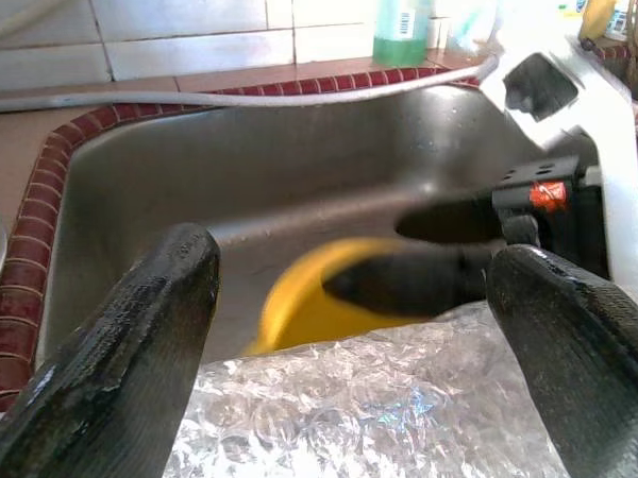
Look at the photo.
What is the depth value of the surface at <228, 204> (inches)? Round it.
roughly 17 inches

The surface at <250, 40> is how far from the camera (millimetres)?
roughly 456 millimetres

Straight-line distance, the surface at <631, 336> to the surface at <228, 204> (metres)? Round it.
roughly 0.41 metres

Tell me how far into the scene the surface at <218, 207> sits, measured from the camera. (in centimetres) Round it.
roughly 44 centimetres

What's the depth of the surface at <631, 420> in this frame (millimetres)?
roughly 61 millimetres

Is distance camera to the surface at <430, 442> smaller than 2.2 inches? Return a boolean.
false

